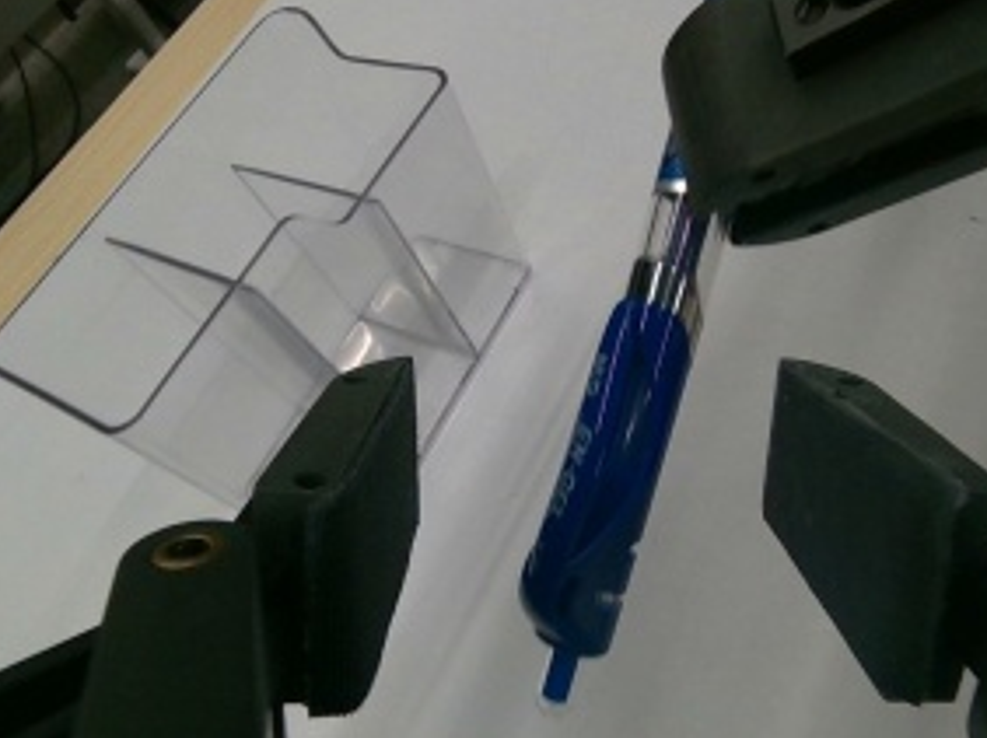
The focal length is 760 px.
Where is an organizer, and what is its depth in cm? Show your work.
Location: (295, 253)
Endpoints: (154, 461), (451, 98)
Size in pixels = sqrt((451 - 154)^2 + (461 - 98)^2) = 469 px
Actual size: about 12.2 cm
Depth = focal length * actual size / size in pixels = 760 * 12.2 / 469 = 19.8 cm
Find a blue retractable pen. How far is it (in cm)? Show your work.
Location: (579, 564)
Endpoints: (579, 413), (667, 438)
Size in pixels = sqrt((667 - 579)^2 + (438 - 413)^2) = 91 px
Actual size: about 1.3 cm
Depth = focal length * actual size / size in pixels = 760 * 1.3 / 91 = 10.9 cm
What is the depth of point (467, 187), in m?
0.232
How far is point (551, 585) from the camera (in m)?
0.106
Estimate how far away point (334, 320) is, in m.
0.199
